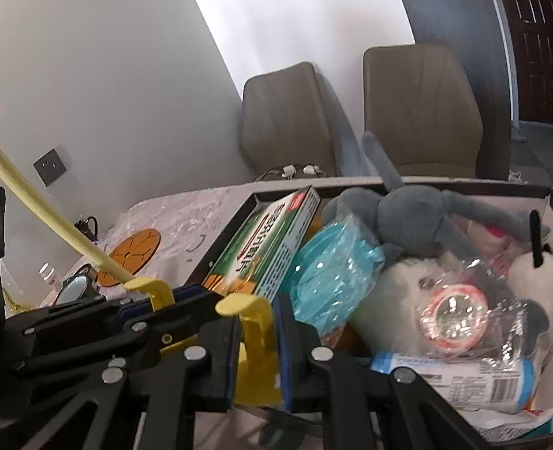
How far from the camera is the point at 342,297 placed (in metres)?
0.14

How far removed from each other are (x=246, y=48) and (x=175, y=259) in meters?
1.08

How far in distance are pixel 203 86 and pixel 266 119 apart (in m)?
0.32

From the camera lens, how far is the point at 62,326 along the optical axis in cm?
10.2

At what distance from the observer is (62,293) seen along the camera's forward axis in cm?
36.1

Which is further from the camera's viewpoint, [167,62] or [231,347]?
[167,62]

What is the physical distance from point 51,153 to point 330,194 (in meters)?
0.79

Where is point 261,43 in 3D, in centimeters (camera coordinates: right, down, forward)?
(-5.3, -82.1, 103.1)

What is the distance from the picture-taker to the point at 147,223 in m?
0.65

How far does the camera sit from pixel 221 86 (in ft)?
3.80

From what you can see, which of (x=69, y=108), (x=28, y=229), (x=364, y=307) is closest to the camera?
(x=364, y=307)

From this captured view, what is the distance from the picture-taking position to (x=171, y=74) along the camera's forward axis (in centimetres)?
91.4

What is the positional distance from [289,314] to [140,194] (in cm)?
90.1

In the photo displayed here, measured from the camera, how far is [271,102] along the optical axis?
3.690 feet

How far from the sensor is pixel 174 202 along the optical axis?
0.68m

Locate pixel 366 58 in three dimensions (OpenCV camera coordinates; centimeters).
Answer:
(35.0, -62.8, 84.6)

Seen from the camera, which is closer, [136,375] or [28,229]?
[136,375]

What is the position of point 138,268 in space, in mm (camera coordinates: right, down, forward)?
(-272, 85, 483)

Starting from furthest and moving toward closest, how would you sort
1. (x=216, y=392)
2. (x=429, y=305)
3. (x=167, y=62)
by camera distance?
(x=167, y=62) > (x=429, y=305) > (x=216, y=392)

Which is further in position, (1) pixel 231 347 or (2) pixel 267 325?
(2) pixel 267 325

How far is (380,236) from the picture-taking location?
194 millimetres

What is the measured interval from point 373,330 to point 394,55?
1023mm

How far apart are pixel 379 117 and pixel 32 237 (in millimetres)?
1204
